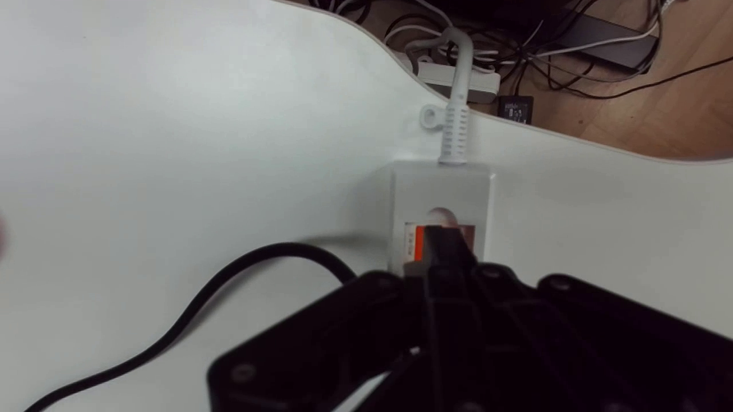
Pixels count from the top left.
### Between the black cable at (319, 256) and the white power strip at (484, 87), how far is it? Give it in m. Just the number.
0.783

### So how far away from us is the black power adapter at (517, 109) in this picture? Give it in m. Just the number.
0.926

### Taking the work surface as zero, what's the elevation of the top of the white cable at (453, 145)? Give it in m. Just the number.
0.023

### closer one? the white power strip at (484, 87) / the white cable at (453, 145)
white cable

